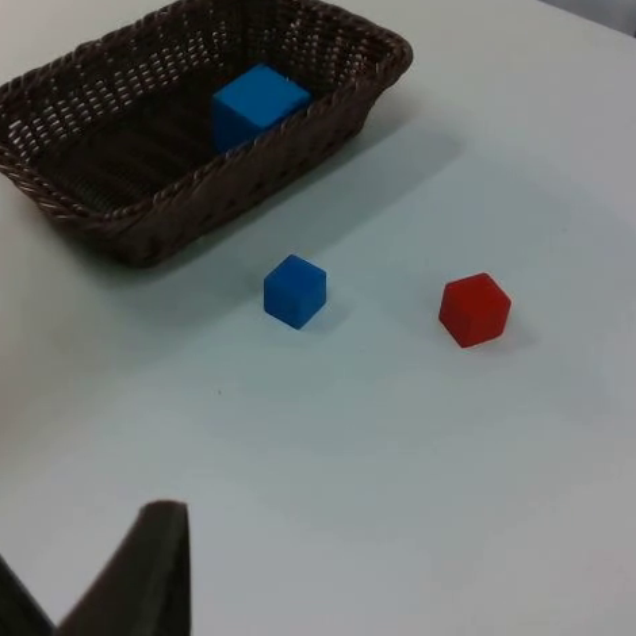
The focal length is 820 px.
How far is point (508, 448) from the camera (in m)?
0.45
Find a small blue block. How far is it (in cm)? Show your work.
Position in the image: (297, 288)
Endpoints: (278, 318), (311, 263)
Apparent size = √((311 − 278)² + (318 − 263)²) = 64 px
Actual size ≈ 4.0 cm
Distance from the camera = focal length × actual size ÷ apparent size = 820 × 4.0 ÷ 64 = 51.2 cm
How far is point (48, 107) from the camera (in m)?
0.61
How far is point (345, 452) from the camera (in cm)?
45.5
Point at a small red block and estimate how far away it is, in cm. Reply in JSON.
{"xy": [477, 307], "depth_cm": 48.3}
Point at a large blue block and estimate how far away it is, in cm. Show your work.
Position in the image: (257, 106)
Endpoints: (213, 130), (290, 80)
Apparent size = √((290 − 213)² + (130 − 80)²) = 92 px
Actual size ≈ 6.4 cm
Distance from the camera = focal length × actual size ÷ apparent size = 820 × 6.4 ÷ 92 = 57.0 cm
